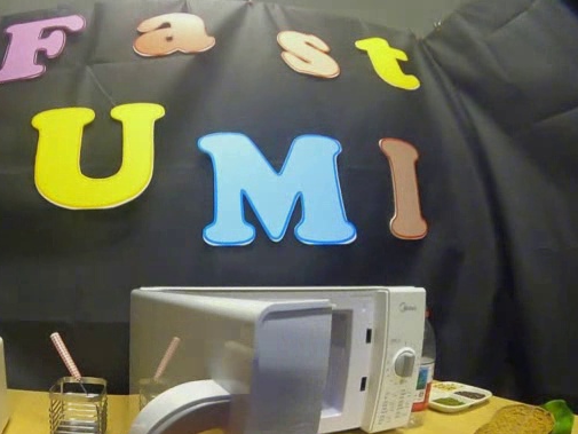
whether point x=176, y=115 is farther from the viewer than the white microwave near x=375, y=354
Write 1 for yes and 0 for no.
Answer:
1
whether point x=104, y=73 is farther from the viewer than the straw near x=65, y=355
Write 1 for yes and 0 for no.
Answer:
1
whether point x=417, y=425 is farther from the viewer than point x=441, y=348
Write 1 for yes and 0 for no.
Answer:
0
